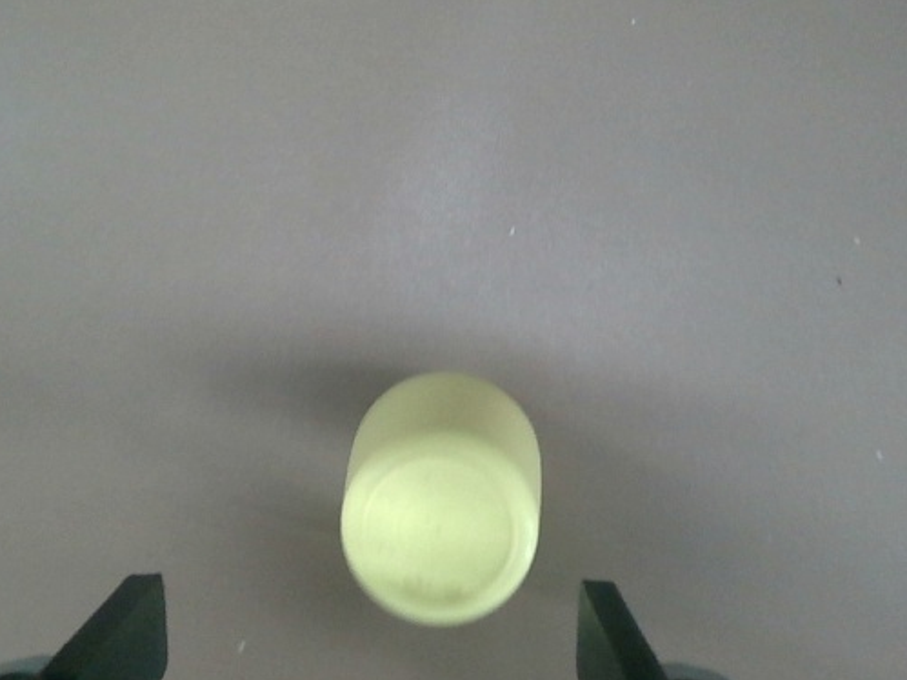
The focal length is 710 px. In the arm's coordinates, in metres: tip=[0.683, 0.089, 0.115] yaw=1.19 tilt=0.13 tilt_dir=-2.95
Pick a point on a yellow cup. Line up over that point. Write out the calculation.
Yellow cup: pixel (442, 500)
Spot straight below the gripper: (394, 551)
Error right in the image ≈ 0.014 m
Error up in the image ≈ 0.014 m
Image right, in the arm's axes = (cos(yaw), sin(yaw)) = (cos(1.19), sin(1.19)) = (0.372, 0.928)
Image up, in the arm's axes = (-sin(yaw), cos(yaw)) = (-0.928, 0.372)
Move = error right × image right + error up × image up = 0.014 × (0.372, 0.928) + 0.014 × (-0.928, 0.372) = (-0.008, 0.018) m
Target = tip + move = (0.683, 0.089) + (-0.008, 0.018) = (0.675, 0.107) m
Length of the move = √((-0.008)² + 0.018²) = 0.01970 m
Lined up already (within 0.02 m)? 0.01970 < 0.02, so yes
